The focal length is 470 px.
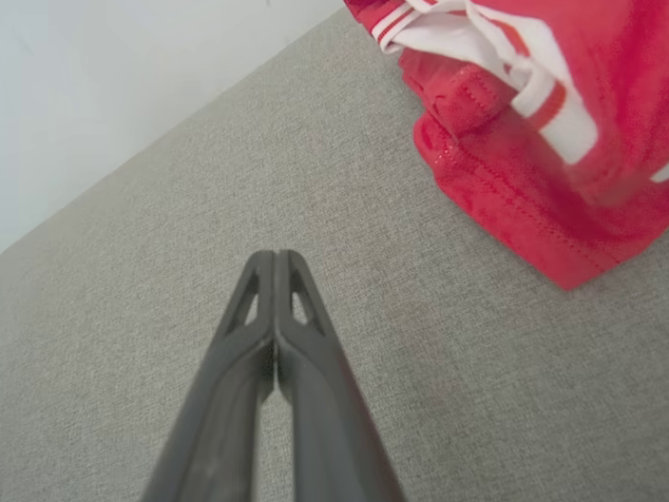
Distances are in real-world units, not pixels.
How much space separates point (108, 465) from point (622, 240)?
0.772 ft

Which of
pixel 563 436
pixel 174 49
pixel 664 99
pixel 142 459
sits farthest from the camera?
pixel 174 49

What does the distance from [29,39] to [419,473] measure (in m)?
0.589

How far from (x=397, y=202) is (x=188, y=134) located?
0.756ft

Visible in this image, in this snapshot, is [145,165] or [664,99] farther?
[145,165]

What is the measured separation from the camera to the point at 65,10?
470 mm

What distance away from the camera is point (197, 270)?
0.838ft

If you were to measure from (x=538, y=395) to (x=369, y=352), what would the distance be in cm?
5.8

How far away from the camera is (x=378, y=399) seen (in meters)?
0.175

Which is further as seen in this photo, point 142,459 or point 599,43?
point 142,459

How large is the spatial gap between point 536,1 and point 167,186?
0.877 ft

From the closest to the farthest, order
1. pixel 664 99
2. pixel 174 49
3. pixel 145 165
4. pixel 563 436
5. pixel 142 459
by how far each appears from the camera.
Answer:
pixel 664 99 < pixel 563 436 < pixel 142 459 < pixel 145 165 < pixel 174 49

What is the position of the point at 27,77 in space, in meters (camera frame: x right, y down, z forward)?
(-0.372, -0.210, 0.516)

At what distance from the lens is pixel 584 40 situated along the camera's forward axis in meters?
0.115

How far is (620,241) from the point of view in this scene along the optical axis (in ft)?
0.483

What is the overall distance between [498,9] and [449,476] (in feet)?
0.473

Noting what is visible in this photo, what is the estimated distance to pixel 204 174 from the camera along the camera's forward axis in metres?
0.306

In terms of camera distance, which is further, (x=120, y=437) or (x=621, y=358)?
(x=120, y=437)

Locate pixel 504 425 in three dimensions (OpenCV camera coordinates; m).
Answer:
(0.052, 0.054, 0.155)

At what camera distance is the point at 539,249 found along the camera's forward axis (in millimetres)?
156

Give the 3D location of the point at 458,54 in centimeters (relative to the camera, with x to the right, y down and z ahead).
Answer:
(4.0, -6.3, 15.0)

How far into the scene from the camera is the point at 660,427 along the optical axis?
0.451 feet

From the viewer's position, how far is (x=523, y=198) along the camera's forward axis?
0.527 feet
